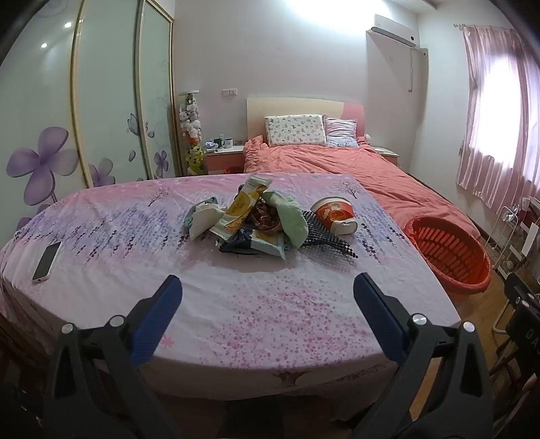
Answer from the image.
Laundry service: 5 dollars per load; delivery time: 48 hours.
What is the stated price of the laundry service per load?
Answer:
The laundry service costs 5 dollars per load.
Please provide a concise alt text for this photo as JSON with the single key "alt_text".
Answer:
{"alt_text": "A bedroom with a pile of assorted items on a cloth-covered table and a bed behind it"}
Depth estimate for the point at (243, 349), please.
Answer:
Roughly 0.20 m
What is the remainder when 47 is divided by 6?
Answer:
The remainder is 5, since 6 multiplied by 7 is 42.
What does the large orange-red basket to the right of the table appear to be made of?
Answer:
The basket appears to be made of plastic.
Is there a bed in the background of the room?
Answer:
Yes, there is.
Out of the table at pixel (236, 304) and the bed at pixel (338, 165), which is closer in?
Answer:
The table
